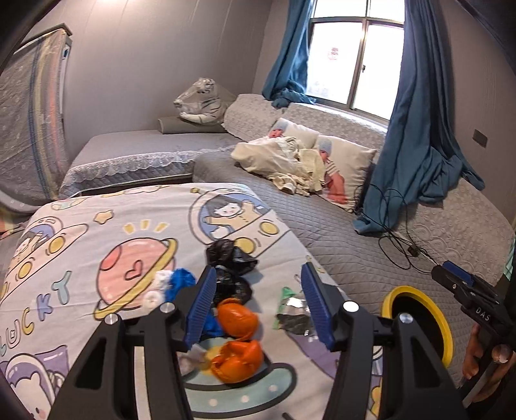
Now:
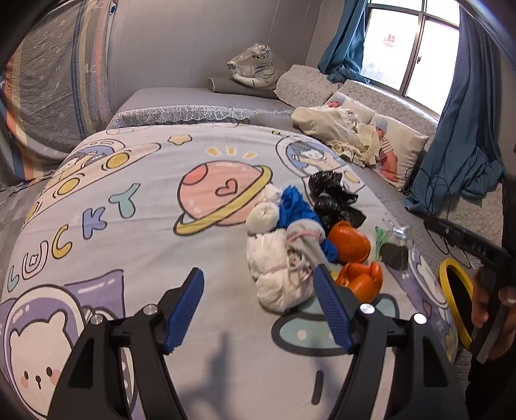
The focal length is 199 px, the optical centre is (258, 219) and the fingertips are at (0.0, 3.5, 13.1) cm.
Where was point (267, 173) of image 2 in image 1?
[173, 246]
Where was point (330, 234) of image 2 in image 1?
[217, 312]
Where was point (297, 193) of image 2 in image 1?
[182, 277]
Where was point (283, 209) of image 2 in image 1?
[168, 294]
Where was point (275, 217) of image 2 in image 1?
[158, 305]
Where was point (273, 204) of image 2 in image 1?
[157, 293]
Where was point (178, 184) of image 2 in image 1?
[97, 270]
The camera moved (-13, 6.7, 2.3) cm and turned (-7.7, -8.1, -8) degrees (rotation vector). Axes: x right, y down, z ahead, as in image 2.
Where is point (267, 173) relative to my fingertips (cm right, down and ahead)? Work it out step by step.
Match in image 1: (173, 246)
Lens distortion: too large to triangulate
Depth by eye ≈ 35.3 cm
Right of the camera ≈ 1.7 cm
Down from the camera ≈ -8.5 cm
Offset = (right, down, depth) − fingertips = (1.7, -8.5, 35.3) − (0.0, 3.5, 13.1) = (1.7, -12.0, 22.2) cm
Between the fingers? no
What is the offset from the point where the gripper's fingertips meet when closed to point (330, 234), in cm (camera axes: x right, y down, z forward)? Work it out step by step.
Match in image 1: (217, 312)
Lens distortion: too large to triangulate
Depth by eye ≈ 25.0 cm
Right of the camera ≈ 9.6 cm
Down from the camera ≈ 2.0 cm
Offset = (right, down, depth) − fingertips = (9.6, 2.0, 25.0) − (0.0, 3.5, 13.1) = (9.6, -1.5, 11.9) cm
Between the fingers? no
